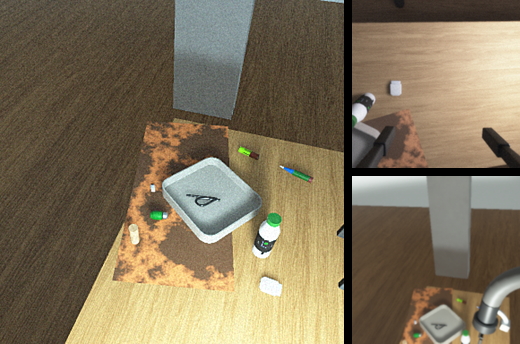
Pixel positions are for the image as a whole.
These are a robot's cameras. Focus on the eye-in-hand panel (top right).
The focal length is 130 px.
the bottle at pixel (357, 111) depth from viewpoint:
29.0 cm.
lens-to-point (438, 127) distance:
47.1 cm.
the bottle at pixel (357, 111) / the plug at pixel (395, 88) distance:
12.9 cm.
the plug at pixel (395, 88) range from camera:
39.3 cm.
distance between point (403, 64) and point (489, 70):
28.6 cm.
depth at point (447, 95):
44.5 cm.
